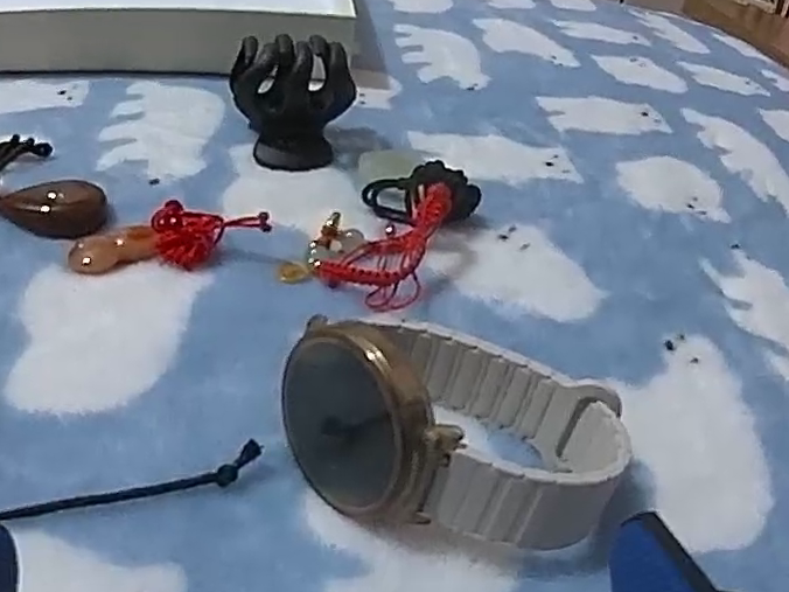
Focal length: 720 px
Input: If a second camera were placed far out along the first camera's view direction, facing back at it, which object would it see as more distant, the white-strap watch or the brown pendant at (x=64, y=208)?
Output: The white-strap watch
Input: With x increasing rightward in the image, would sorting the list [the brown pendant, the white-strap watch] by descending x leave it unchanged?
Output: No
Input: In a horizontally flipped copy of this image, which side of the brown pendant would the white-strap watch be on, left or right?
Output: Left
